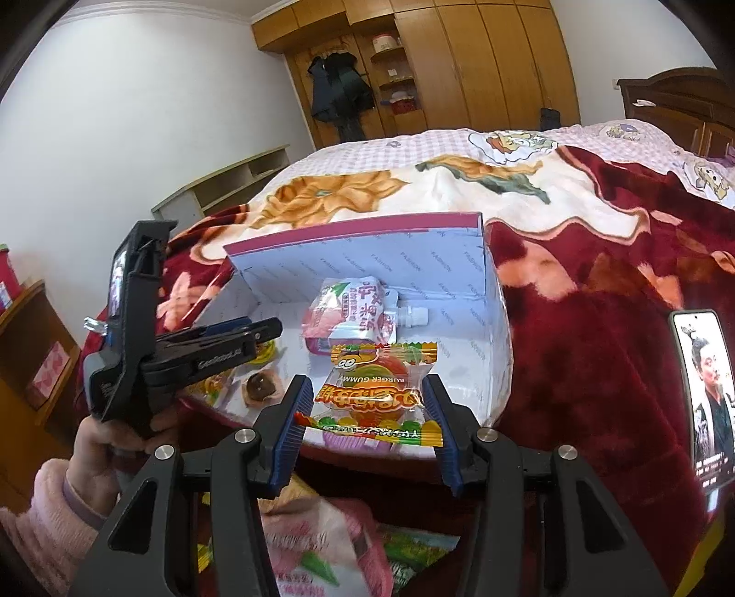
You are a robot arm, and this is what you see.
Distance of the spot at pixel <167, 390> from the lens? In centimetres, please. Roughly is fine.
Its depth is about 13 centimetres.
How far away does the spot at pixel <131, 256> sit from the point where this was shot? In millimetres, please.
120 millimetres, roughly.
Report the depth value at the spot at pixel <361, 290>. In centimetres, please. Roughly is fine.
24 centimetres or so.
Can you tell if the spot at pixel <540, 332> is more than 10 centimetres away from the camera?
yes
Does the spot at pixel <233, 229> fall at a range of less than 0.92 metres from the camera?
yes
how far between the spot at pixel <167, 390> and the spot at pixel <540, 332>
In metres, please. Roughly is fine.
0.25 metres
